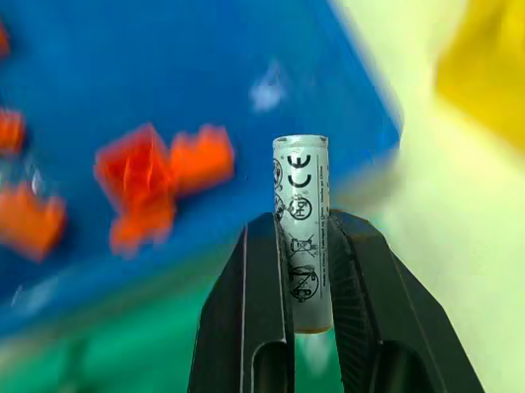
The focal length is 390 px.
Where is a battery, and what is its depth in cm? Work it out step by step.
Location: (302, 159)
Endpoints: (300, 135), (305, 331)
Apparent size = √((305 − 300)² + (331 − 135)²) = 196 px
Actual size ≈ 4.7 cm
Distance = focal length × actual size ÷ apparent size = 390 × 4.7 ÷ 196 = 9.4 cm
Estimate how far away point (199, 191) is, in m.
0.208
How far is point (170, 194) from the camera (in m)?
0.196
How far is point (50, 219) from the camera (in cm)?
19.4
